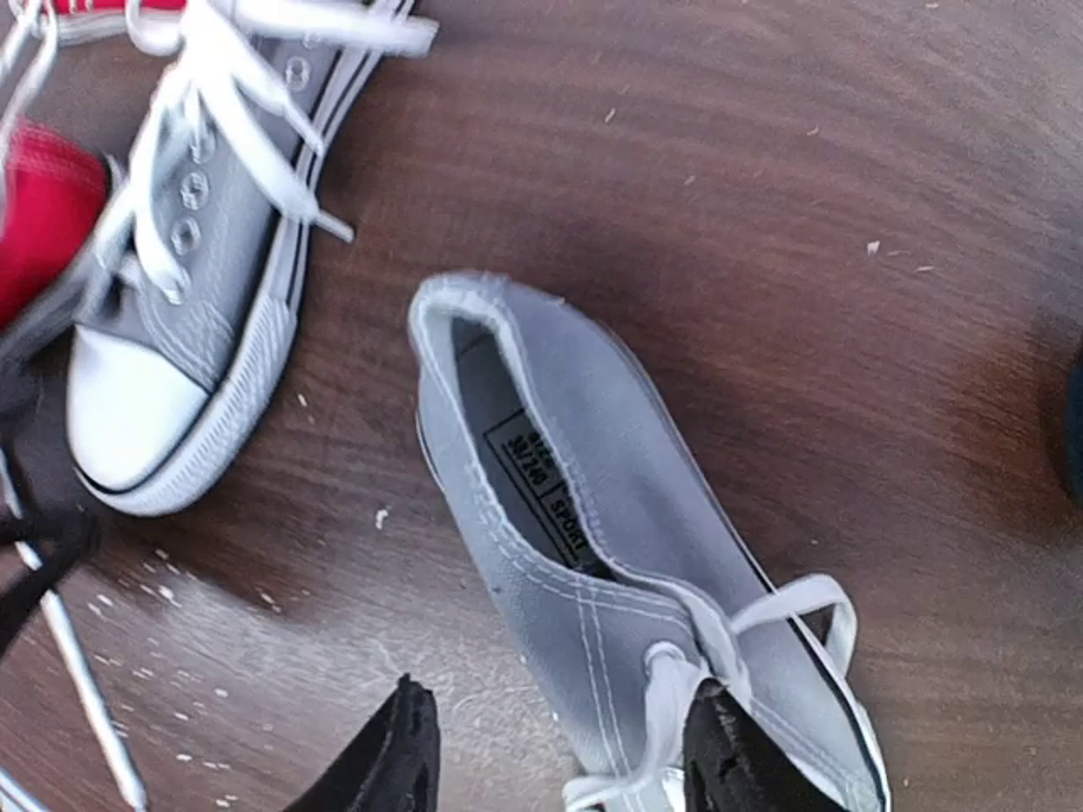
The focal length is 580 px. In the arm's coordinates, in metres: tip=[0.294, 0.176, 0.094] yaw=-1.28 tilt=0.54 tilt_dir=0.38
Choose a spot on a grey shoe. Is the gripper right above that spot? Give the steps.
Grey shoe: at (630, 591)
Where the gripper would land: (566, 656)
Offset right in the image ≈ 0.015 m
Offset up in the image ≈ 0.015 m
Image right, in the arm's axes = (cos(yaw), sin(yaw)) = (cos(-1.28), sin(-1.28)) = (0.287, -0.958)
Image up, in the arm's axes = (-sin(yaw), cos(yaw)) = (0.958, 0.287)
Move = offset right · image right + offset up · image up = 0.015 · (0.287, -0.958) + 0.015 · (0.958, 0.287) = (0.019, -0.010) m
New position = tip + move = (0.294, 0.176) + (0.019, -0.010) = (0.313, 0.166) m
Length of the move = √(0.019² + (-0.010)²) = 0.021 m
Lined up (within 0.02 m)? 0.021 ≥ 0.02, so no
